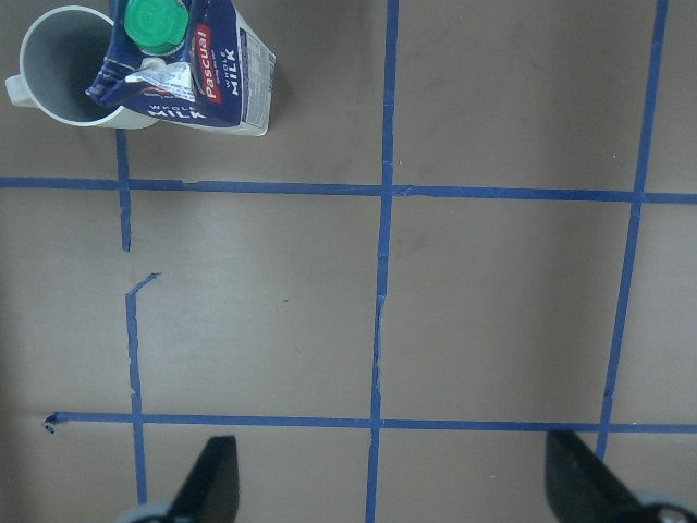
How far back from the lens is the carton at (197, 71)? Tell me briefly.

Looks like 27.5 centimetres.

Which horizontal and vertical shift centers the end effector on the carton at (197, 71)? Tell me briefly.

9.6 centimetres to the left and 15.1 centimetres up to line up with the carton at (197, 71).

